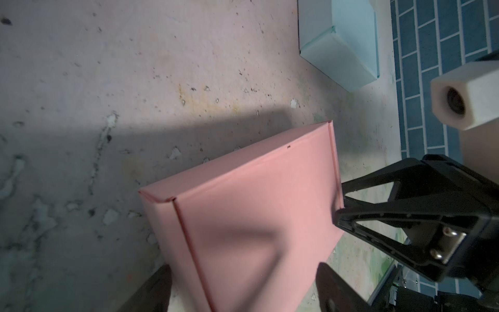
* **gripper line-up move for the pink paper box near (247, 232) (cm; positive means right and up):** (0, 2)
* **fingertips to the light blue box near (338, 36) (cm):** 23
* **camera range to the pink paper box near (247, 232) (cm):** 9
